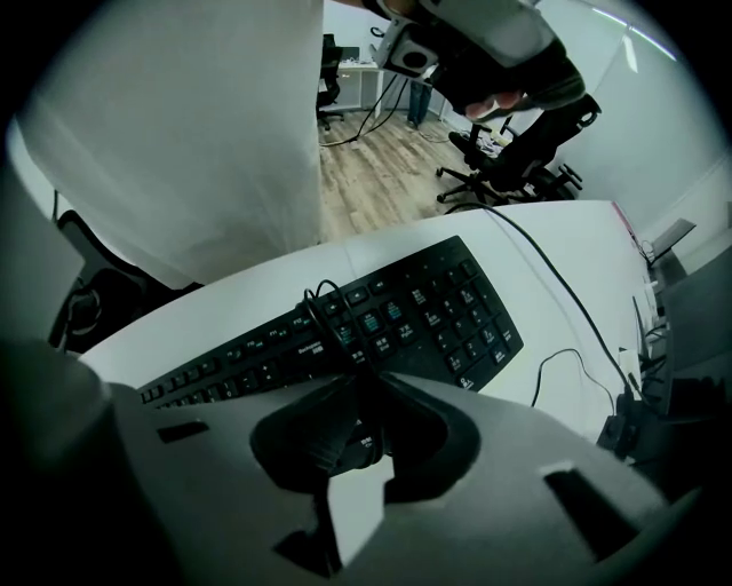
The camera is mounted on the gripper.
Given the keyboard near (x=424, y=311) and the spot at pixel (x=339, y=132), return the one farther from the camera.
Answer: The spot at pixel (x=339, y=132)
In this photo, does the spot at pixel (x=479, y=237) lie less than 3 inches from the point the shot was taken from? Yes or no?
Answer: No
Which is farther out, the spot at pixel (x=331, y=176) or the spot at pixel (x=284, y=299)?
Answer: The spot at pixel (x=331, y=176)
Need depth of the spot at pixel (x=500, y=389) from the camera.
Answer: 5.1 inches
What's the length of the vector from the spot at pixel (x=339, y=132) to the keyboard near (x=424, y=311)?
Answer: 94.8 inches
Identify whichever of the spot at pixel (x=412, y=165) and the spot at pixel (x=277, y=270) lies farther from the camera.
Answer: The spot at pixel (x=412, y=165)
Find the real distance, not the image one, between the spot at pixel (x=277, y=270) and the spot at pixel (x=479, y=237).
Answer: 9.6 inches
